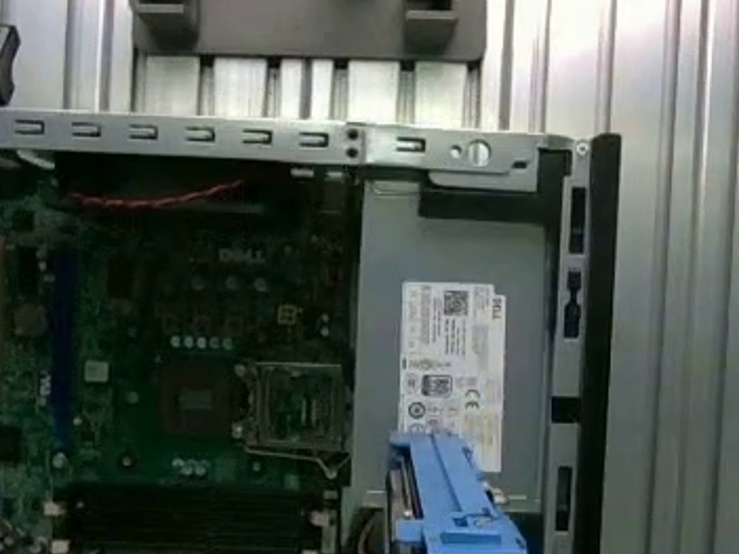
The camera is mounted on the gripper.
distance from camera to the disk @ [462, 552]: 5.6 in
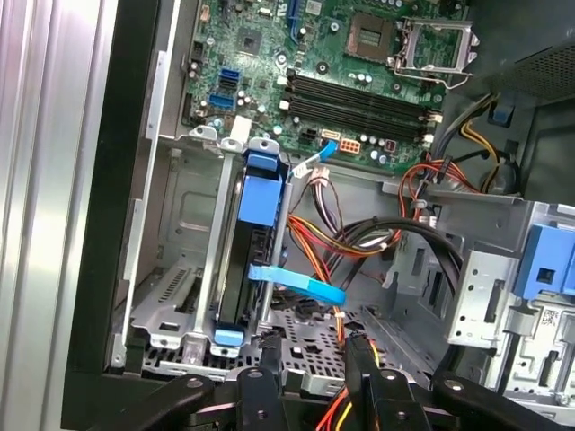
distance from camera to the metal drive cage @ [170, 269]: 12.9 in
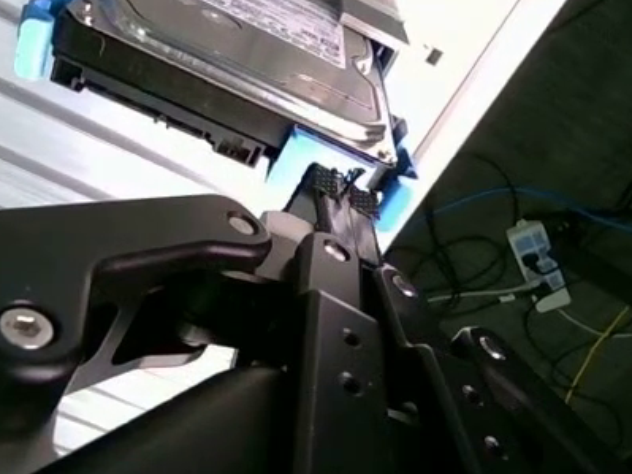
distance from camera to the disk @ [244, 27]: 8.0 in
